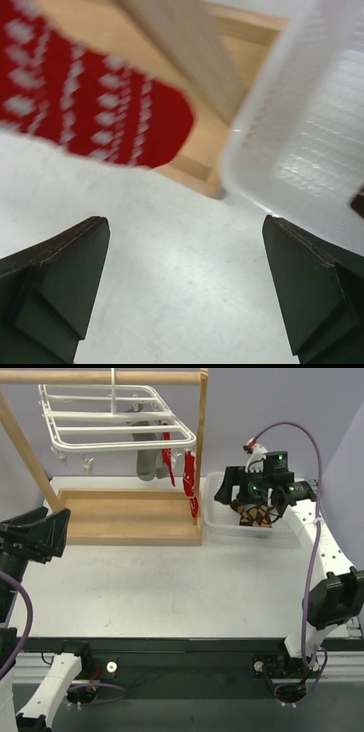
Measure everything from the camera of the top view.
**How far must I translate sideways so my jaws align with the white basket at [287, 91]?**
Right 11.7 cm

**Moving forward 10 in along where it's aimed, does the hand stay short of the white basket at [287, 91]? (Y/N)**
N

